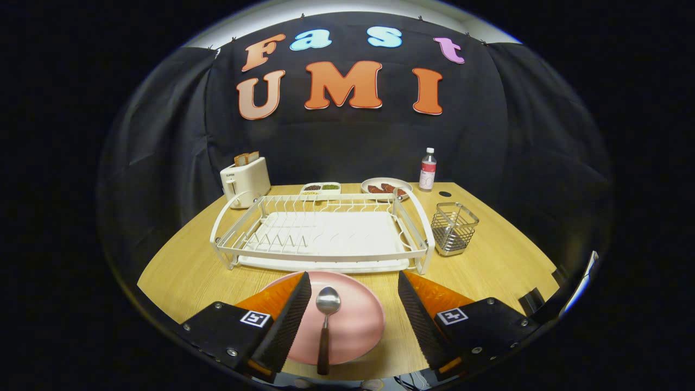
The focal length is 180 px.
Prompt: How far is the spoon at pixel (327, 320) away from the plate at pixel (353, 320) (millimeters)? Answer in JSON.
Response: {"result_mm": 37}

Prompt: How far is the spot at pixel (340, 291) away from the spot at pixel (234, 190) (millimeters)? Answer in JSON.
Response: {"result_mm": 481}

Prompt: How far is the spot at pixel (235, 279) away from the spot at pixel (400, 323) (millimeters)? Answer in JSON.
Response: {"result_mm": 304}

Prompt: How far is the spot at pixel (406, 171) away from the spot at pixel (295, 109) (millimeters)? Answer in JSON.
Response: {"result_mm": 619}

